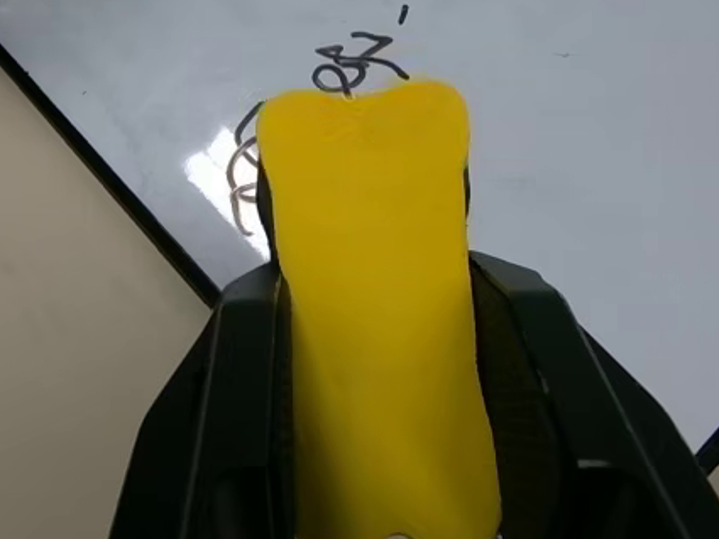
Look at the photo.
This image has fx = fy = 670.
depth of pixel <278, 38>: 20.8 centimetres
depth excess of pixel <129, 56> over pixel <417, 103>: 11.1 centimetres
range to the eraser at <376, 326>: 8.6 centimetres
pixel <658, 318> observed depth: 16.9 centimetres
proximity winner pixel <374, 421> vs pixel <653, 176>: pixel <374, 421>
